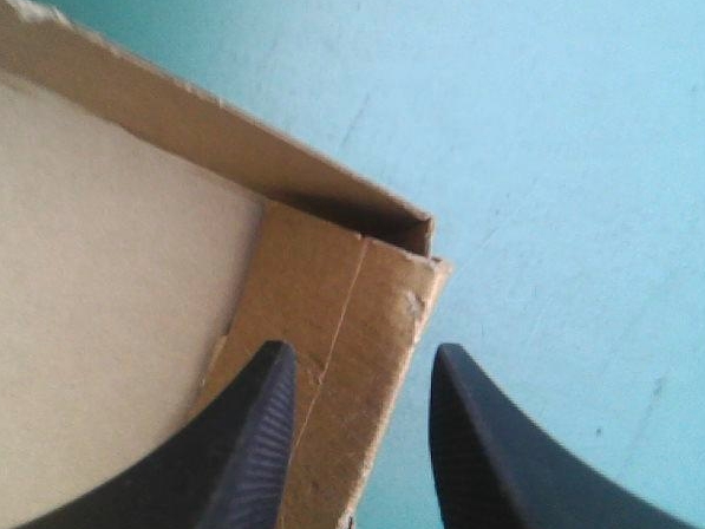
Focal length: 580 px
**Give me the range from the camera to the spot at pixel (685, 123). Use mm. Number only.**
275

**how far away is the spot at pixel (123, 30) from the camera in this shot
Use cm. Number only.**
23.0

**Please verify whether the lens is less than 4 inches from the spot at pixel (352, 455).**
no

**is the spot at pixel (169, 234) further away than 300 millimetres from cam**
no

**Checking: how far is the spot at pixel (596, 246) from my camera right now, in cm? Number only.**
27.4

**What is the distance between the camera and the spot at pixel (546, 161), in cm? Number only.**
26.6

